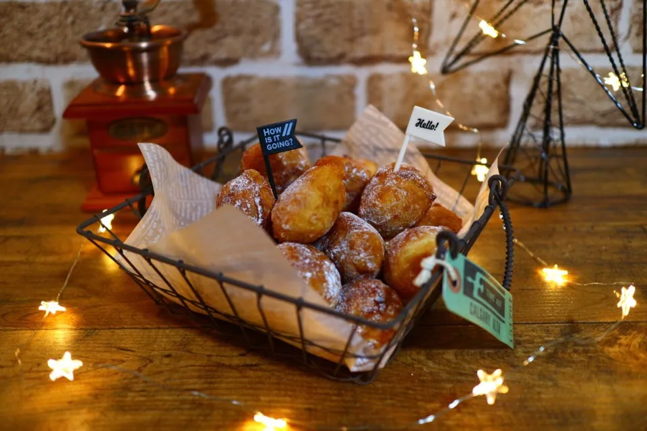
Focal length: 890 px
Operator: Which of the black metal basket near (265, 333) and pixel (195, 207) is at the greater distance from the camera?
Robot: pixel (195, 207)
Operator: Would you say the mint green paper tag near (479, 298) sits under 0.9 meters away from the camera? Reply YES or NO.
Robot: YES
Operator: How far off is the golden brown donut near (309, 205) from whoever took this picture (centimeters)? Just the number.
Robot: 55.6
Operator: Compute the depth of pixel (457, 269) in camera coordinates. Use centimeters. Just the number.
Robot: 50.7
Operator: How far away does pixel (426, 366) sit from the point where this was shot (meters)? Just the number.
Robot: 0.547
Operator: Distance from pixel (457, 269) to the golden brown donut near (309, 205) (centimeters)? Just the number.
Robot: 10.4
